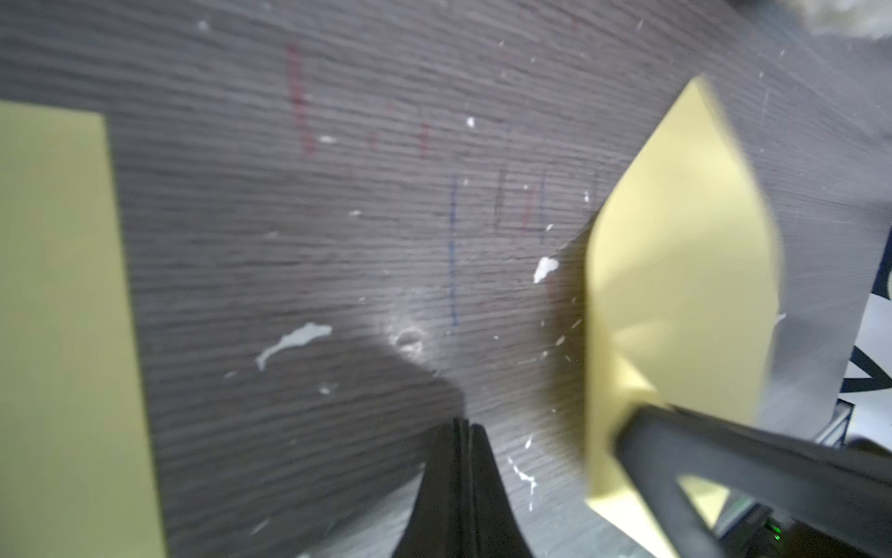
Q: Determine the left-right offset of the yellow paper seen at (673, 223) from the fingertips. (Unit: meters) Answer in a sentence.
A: To be in line with the yellow paper seen at (673, 223), the fingertips should slide 0.084m right.
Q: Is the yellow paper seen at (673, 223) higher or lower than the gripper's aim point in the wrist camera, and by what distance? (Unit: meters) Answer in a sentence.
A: In the eye-in-hand camera, the up/down gap between the gripper's aim and the yellow paper seen at (673, 223) is 0.050m up.
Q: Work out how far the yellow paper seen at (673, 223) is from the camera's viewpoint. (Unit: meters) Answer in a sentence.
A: The yellow paper seen at (673, 223) lies at roughly 0.117m from the camera.
